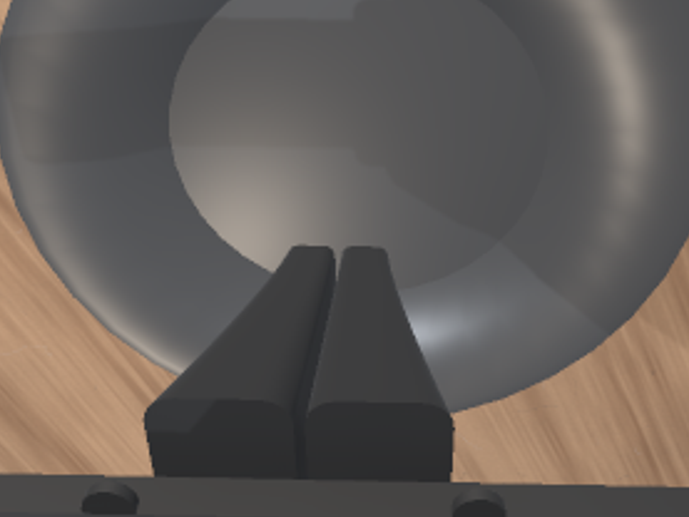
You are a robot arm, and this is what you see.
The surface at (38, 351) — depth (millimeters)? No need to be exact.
234
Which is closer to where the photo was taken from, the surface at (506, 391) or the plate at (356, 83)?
plate at (356, 83)
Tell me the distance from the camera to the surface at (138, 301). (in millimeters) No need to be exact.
206
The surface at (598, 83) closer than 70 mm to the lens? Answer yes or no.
no
